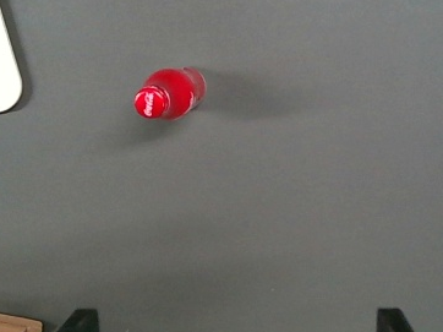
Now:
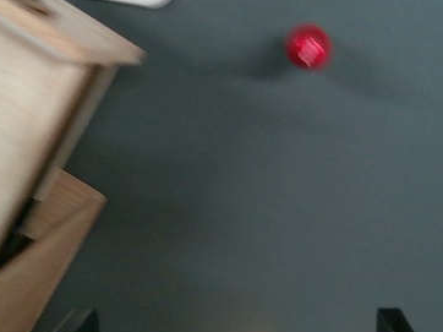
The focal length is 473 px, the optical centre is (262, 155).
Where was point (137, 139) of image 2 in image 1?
[51, 250]
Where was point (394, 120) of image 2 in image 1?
[309, 129]
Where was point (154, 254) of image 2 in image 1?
out of view
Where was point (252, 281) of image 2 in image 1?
out of view
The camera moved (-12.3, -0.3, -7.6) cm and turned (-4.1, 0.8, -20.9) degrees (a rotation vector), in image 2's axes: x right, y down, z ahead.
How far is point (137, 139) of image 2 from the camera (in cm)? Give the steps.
Same point in image 1: (51, 250)
Lens distortion: small
With the camera's turn undone = (51, 250) rotated by (4.1, -0.8, 20.9) degrees = (30, 134)
Parallax in x = 30 − 137 = -107 px
Pixels from centre = 30 − 262 = -232 px
Depth = (focal length × move right − pixels from centre × move ahead) ÷ parallax = (473 × (-12.3) − (-232) × (-7.6)) ÷ (-107) = (-5817.9 − 1763.2) ÷ (-107) = -7581.1 ÷ (-107) = 70.9 cm
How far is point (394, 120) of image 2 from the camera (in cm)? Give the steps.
Same point in image 1: (309, 129)
Lens distortion: small
With the camera's turn undone = (309, 129) rotated by (4.1, -0.8, 20.9) degrees = (315, 113)
Parallax in x = 315 − 394 = -79 px
Pixels from centre = 315 − 262 = 53 px
Depth = (focal length × move right − pixels from centre × move ahead) ÷ parallax = (473 × (-12.3) − 53 × (-7.6)) ÷ (-79) = (-5817.9 − (-402.8)) ÷ (-79) = -5415.1 ÷ (-79) = 68.5 cm
